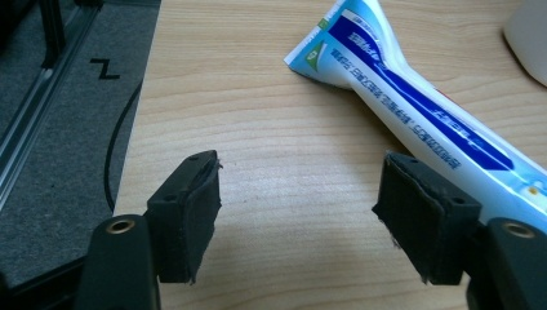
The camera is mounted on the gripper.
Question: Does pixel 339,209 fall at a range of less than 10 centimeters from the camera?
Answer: no

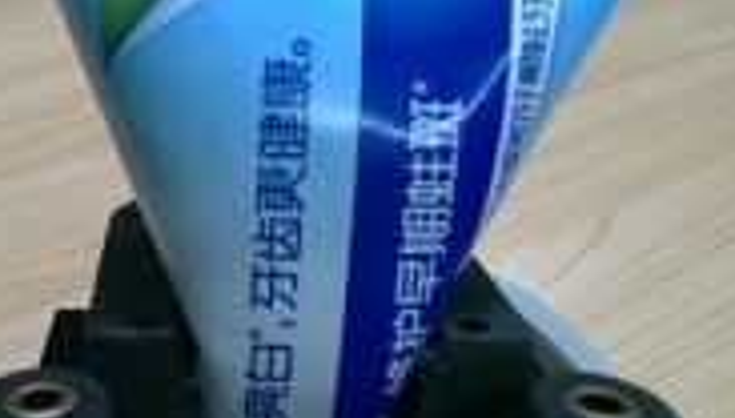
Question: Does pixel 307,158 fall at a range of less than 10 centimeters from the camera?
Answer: yes

